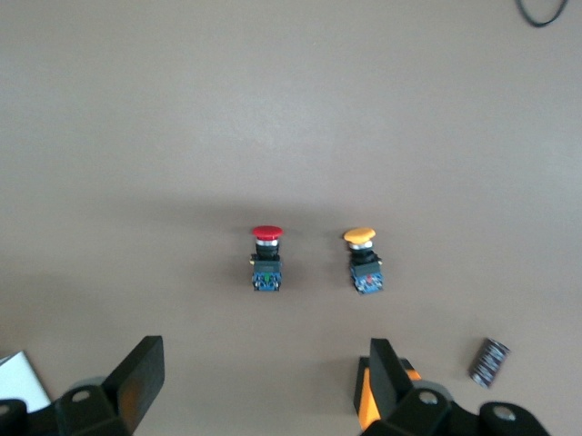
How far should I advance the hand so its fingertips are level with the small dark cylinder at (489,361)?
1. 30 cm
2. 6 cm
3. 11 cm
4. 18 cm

1. 30 cm

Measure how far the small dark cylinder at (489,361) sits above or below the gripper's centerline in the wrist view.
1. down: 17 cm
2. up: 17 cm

1. down: 17 cm

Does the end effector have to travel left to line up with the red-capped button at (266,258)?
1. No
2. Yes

2. Yes

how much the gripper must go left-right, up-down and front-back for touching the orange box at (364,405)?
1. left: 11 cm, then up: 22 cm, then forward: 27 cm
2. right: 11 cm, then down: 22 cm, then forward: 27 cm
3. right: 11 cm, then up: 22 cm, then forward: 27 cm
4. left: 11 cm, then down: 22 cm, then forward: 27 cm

2. right: 11 cm, then down: 22 cm, then forward: 27 cm

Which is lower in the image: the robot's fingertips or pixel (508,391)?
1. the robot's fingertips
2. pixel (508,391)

2. pixel (508,391)

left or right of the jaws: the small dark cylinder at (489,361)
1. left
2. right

2. right

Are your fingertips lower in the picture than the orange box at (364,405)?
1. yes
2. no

2. no

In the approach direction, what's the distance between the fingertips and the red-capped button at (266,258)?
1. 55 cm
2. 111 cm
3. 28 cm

3. 28 cm

